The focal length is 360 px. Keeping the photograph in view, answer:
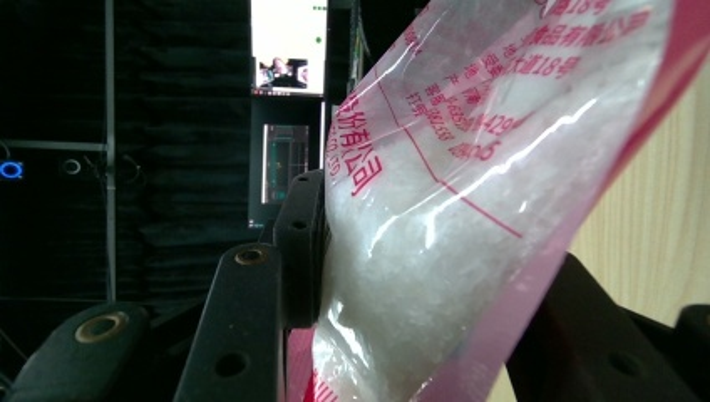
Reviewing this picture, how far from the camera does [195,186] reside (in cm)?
212.0

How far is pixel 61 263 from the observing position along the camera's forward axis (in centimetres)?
215.8

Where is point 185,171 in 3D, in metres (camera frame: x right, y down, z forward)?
(-0.988, -0.172, 2.110)

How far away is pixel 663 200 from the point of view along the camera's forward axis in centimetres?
22.6

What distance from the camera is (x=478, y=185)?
2.61 inches

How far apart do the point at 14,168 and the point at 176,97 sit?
1.008m

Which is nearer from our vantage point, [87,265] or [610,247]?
[610,247]

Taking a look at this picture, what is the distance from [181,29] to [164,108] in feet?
1.480

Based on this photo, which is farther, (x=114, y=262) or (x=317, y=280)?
(x=114, y=262)

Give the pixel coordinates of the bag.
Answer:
[469, 168]

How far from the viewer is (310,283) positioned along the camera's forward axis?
85 mm

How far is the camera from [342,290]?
8.1 cm

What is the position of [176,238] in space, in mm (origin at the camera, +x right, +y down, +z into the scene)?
(-1060, 223, 2155)

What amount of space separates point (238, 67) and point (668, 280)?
7.120 ft

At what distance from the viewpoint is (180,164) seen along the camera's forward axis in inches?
82.89

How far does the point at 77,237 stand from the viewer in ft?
7.021

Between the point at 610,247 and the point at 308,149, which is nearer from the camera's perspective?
the point at 610,247

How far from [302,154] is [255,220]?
1.292 feet
